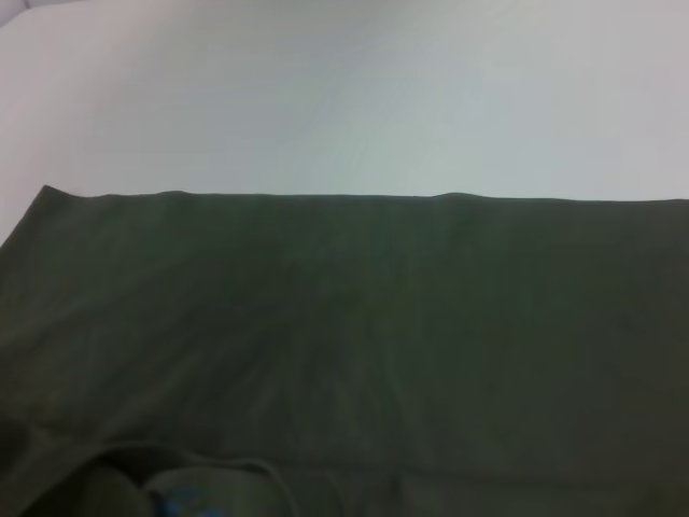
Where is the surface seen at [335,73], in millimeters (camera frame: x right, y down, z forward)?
(-15, -185, 647)

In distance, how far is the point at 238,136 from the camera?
59.8 cm

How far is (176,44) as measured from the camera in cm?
79.0

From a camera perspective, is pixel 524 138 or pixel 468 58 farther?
pixel 468 58

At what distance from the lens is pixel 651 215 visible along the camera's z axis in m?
0.412

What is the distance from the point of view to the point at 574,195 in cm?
44.1

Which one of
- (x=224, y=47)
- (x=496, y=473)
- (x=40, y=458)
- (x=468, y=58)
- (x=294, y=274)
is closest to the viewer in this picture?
(x=496, y=473)

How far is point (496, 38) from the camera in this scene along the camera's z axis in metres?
0.630

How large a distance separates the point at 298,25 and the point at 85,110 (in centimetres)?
25.5

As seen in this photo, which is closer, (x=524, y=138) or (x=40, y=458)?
(x=40, y=458)

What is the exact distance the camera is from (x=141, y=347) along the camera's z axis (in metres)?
0.421

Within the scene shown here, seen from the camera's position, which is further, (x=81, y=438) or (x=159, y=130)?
(x=159, y=130)

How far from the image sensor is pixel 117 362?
16.34 inches

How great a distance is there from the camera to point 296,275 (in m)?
0.440

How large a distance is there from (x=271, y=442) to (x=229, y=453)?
0.023 metres

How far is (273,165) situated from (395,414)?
27.6 centimetres

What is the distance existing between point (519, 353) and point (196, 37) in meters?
0.611

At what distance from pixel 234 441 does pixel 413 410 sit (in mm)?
99

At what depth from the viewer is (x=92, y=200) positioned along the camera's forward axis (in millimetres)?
570

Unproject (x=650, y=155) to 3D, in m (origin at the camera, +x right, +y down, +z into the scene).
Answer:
(0.207, -0.073, 0.455)

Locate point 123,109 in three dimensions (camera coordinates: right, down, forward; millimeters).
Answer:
(-239, -159, 690)

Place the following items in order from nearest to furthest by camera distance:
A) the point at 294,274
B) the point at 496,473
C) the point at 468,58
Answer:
the point at 496,473 → the point at 294,274 → the point at 468,58

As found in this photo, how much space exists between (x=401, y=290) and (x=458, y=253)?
0.046 m
